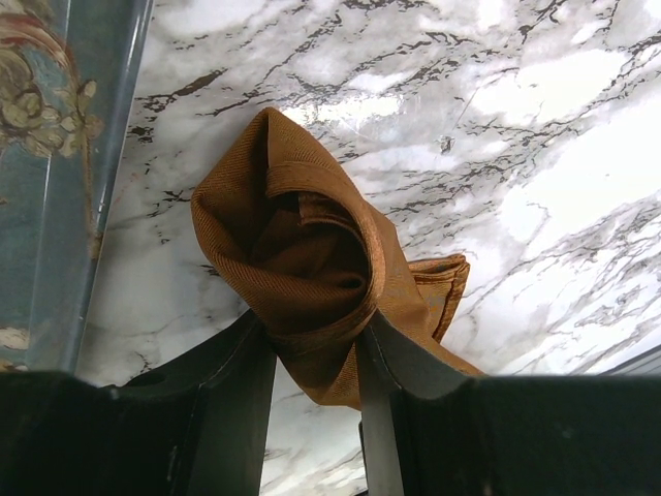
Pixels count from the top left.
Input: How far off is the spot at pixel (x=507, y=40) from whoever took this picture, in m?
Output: 0.130
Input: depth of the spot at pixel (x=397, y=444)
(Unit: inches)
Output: 2.1
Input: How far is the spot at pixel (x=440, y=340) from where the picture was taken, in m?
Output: 0.213
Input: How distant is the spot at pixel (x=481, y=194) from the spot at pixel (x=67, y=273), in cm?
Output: 14.8
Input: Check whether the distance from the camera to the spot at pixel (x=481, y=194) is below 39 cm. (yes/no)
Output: Yes.
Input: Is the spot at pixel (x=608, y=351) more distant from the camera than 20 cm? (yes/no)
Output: Yes.
